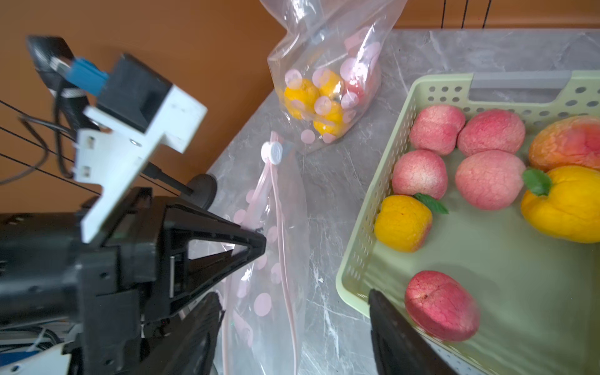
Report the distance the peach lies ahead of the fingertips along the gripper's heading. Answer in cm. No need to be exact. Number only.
7
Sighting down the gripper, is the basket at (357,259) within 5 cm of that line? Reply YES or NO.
NO.
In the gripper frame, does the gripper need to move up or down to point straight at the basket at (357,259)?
down
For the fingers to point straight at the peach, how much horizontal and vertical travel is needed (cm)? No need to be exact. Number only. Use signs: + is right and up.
(14, -10)
